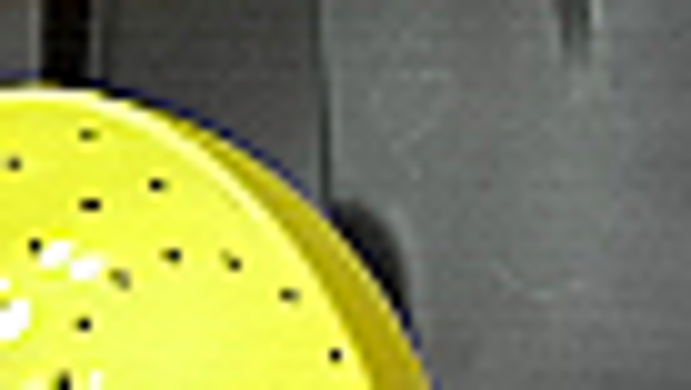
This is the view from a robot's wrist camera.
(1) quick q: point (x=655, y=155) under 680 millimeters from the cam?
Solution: yes
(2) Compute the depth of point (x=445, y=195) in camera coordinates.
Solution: about 46.1 centimeters
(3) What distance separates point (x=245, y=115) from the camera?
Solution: about 53.8 centimeters
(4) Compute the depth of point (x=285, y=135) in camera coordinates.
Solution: about 52.0 centimeters
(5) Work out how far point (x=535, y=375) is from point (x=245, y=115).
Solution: about 22.7 centimeters
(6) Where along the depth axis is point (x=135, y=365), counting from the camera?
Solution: about 17.5 centimeters
